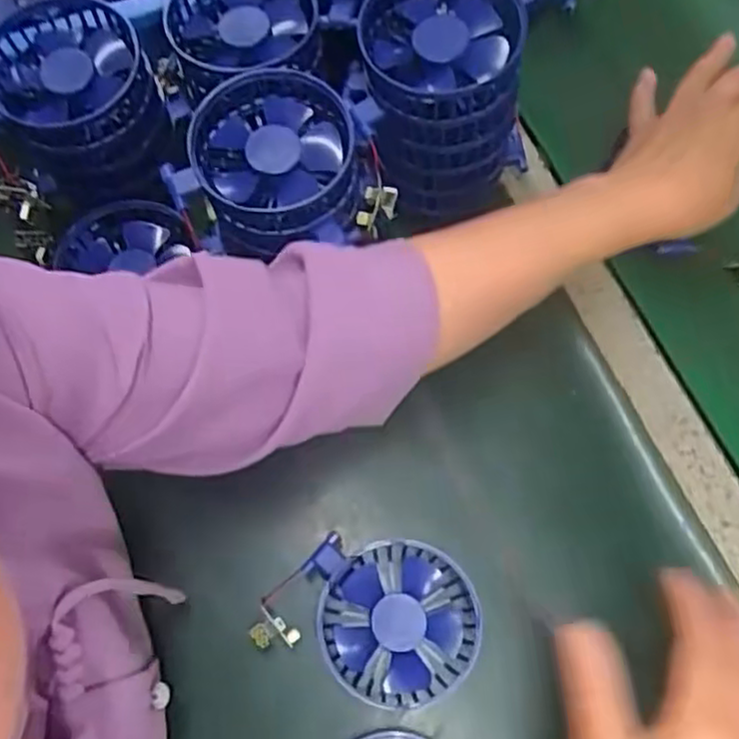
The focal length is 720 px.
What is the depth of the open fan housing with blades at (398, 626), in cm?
42.0
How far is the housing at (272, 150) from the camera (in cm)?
41.7
